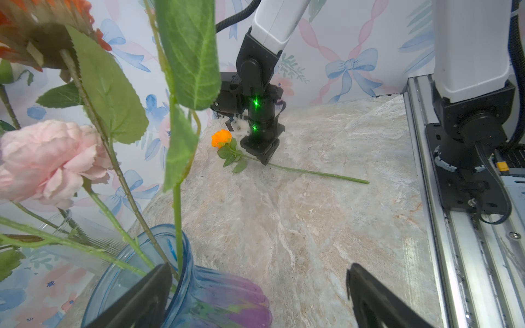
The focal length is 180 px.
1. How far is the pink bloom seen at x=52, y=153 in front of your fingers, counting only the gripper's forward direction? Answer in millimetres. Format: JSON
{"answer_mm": 71}
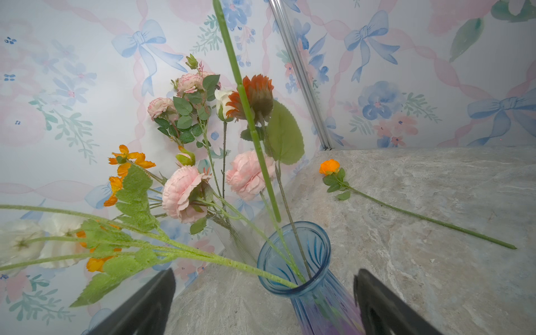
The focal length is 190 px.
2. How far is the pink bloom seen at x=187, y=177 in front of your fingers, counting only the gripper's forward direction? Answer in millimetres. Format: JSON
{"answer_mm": 164}
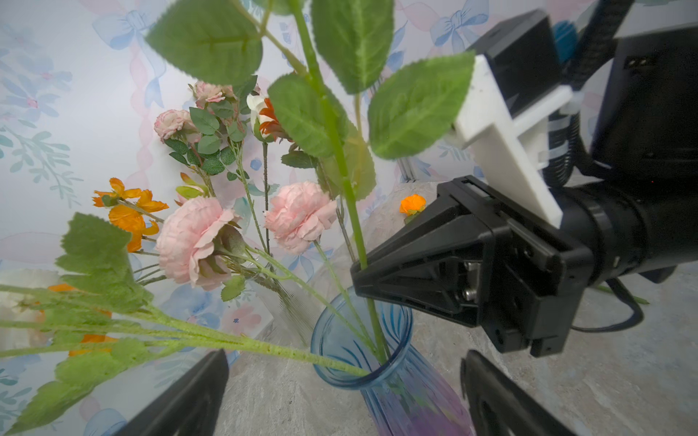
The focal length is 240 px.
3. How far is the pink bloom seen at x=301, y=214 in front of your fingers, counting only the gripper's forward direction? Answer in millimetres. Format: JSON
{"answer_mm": 156}
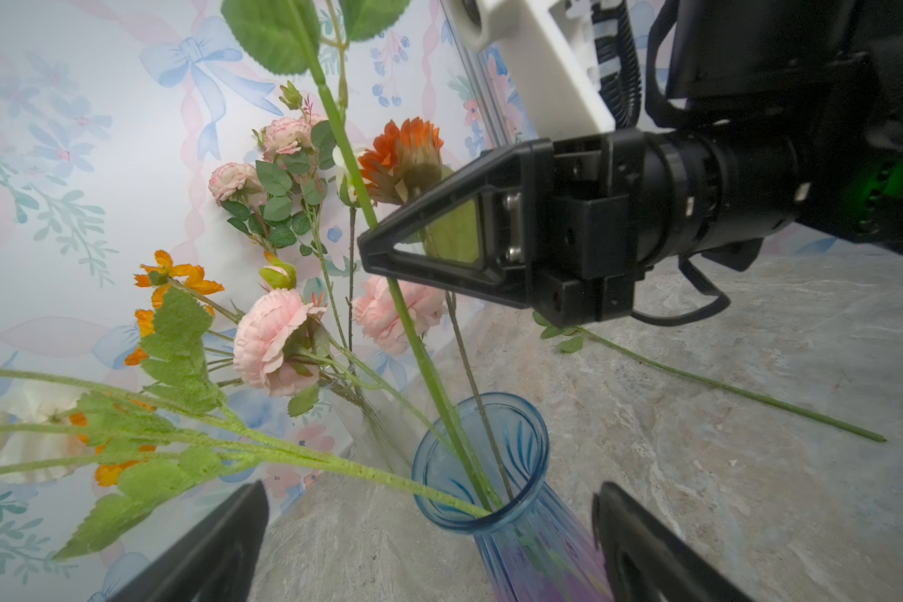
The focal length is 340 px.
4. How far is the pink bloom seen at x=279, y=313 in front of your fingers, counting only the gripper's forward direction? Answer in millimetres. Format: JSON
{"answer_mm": 155}
